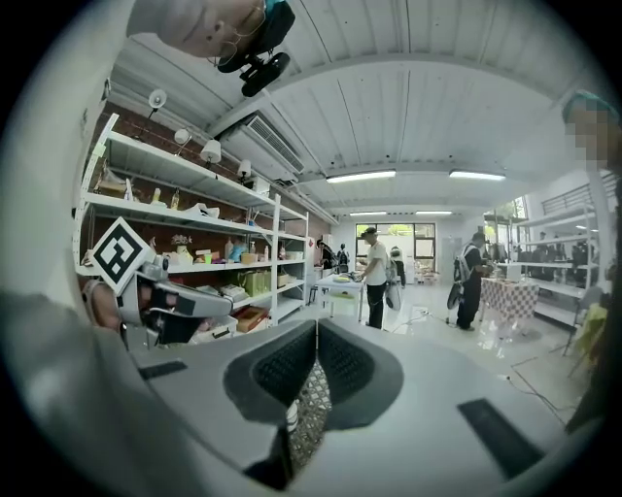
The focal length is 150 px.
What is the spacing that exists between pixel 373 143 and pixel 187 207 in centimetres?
275.8

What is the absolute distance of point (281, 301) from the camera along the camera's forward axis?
269.7 cm

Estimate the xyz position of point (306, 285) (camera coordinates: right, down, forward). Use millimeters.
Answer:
(-193, 842, 2914)

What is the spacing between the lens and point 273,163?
6.831 feet

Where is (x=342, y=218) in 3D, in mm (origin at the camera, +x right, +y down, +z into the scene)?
(1086, -1064, 5880)

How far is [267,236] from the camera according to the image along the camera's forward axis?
2.131 meters

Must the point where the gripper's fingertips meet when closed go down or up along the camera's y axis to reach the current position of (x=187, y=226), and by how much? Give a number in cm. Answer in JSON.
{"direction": "up", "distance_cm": 26.0}

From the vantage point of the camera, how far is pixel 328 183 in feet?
11.532

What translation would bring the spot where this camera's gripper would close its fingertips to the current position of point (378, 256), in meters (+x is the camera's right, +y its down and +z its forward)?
(0.804, 0.100, 1.672)

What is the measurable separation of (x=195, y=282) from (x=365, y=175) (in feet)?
9.517

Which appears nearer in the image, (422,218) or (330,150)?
(330,150)

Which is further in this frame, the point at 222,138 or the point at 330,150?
the point at 330,150

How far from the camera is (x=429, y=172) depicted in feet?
6.920

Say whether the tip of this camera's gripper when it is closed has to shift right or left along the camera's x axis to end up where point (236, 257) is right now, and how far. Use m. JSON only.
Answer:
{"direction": "left", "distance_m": 0.856}

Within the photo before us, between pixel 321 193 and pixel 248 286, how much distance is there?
336.5 cm

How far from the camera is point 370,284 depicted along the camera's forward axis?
73.13 inches

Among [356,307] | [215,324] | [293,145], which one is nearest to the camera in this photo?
[215,324]

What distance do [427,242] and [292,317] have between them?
5.456 metres

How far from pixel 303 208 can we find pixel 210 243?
9.131 ft

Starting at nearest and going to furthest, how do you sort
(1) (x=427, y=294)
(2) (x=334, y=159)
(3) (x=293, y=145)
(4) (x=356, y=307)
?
(4) (x=356, y=307)
(3) (x=293, y=145)
(2) (x=334, y=159)
(1) (x=427, y=294)

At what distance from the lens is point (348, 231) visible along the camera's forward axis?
578.3 cm

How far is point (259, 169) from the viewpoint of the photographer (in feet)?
7.288

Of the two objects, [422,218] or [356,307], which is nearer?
[356,307]

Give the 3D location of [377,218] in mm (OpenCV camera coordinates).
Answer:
(2387, -1008, 5388)

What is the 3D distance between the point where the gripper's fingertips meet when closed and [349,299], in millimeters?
1861

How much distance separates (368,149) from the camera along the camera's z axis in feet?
6.992

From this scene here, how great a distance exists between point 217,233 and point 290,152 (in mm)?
1588
